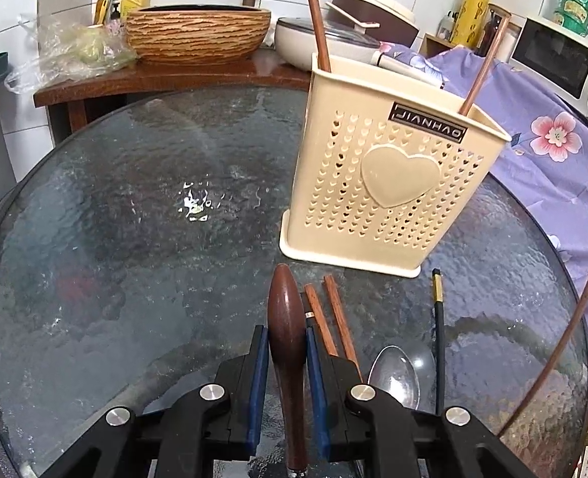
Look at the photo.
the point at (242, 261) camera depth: 0.254 metres
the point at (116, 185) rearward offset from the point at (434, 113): 0.130 metres
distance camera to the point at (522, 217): 0.432 metres
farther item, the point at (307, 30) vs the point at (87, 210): The point at (307, 30)
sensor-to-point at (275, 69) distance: 0.692 metres
